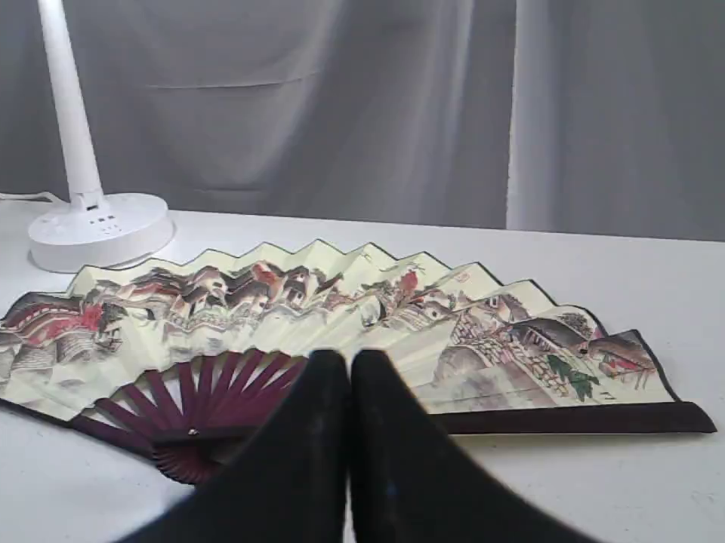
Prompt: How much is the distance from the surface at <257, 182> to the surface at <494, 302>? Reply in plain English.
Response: The distance of the surface at <257, 182> from the surface at <494, 302> is about 1132 mm.

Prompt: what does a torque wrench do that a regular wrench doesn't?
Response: it lets you tighten a bolt to a specific torque so you don't over- or under-tighten it.

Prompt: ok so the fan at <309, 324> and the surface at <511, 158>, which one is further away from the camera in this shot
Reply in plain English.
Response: Between the fan at <309, 324> and the surface at <511, 158>, the greater distance from the camera belongs to the surface at <511, 158>.

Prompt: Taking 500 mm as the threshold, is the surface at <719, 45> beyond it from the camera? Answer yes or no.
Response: yes

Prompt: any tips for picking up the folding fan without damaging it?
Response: hold it by the stiff ribs, gently

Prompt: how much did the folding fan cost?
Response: can't tell from the photo

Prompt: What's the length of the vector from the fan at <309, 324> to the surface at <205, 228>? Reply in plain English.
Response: The distance from the fan at <309, 324> to the surface at <205, 228> is 267 mm.

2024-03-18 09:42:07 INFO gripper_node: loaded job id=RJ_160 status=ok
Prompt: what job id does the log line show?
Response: RJ_160

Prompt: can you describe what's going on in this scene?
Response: an open folding fan decorated with painted buildings and trees is lying on a white table. behind it on the left is a white round base with a pole rising from it, and a grey curtain hangs in the background. a dark, blurry shape sticks up into the view at the bottom.

